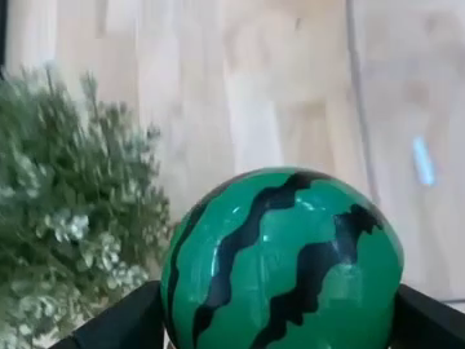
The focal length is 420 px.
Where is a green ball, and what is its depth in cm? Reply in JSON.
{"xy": [284, 266], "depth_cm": 8.5}
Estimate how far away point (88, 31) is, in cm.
47.9
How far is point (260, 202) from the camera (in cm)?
9.1
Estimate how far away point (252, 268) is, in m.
0.086
